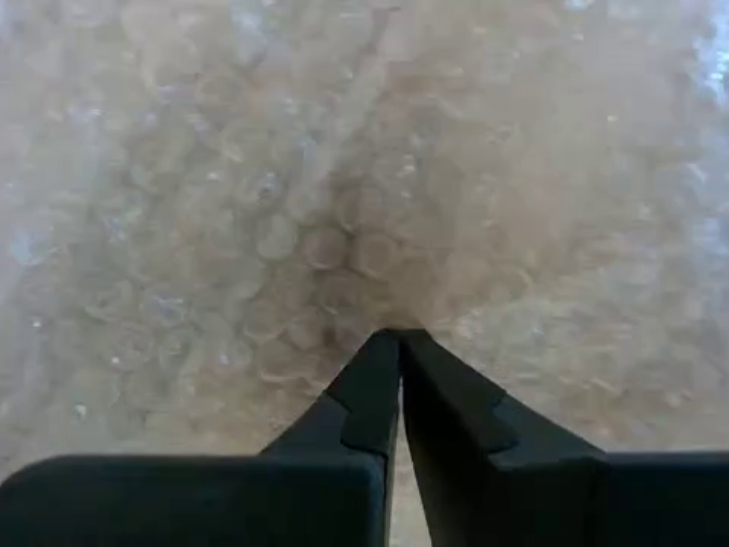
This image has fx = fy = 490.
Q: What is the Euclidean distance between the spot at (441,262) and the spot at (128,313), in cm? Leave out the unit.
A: 6.7
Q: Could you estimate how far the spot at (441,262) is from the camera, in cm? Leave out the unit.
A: 10.4
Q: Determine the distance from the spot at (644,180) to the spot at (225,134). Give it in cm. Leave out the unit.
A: 8.6
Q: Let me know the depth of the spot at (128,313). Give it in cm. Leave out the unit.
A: 10.4
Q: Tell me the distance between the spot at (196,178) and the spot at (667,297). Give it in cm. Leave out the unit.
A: 10.2
